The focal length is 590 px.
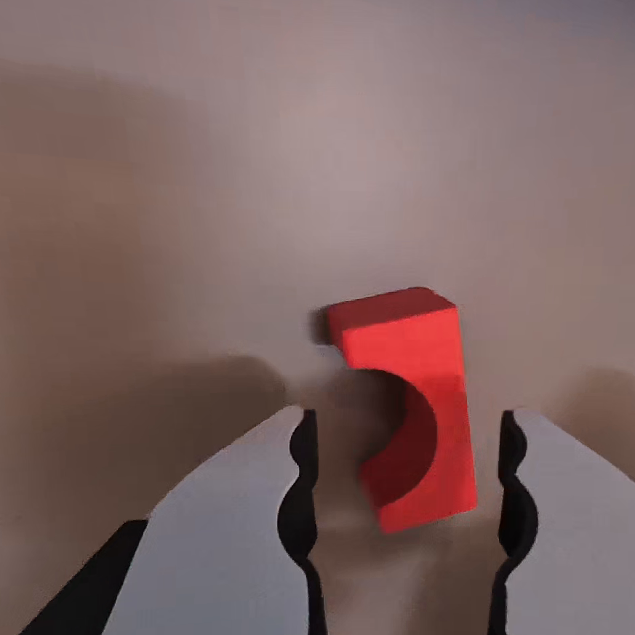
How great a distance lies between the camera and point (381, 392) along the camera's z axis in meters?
0.180

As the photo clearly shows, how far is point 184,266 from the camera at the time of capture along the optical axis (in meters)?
0.167

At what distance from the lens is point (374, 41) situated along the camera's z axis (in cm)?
16.1

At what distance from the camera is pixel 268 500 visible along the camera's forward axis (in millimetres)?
95

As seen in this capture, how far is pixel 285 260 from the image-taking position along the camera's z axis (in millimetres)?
169

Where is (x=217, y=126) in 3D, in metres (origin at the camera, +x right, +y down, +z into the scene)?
(-0.022, -0.044, 0.161)

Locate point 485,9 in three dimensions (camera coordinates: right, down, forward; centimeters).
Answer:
(4.4, -7.5, 16.2)

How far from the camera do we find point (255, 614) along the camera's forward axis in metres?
0.072

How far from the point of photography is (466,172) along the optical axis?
170 mm

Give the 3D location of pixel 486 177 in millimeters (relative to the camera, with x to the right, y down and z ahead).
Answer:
(48, -38, 171)

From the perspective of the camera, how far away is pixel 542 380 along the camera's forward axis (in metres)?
0.186

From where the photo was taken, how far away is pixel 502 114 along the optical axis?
0.168m
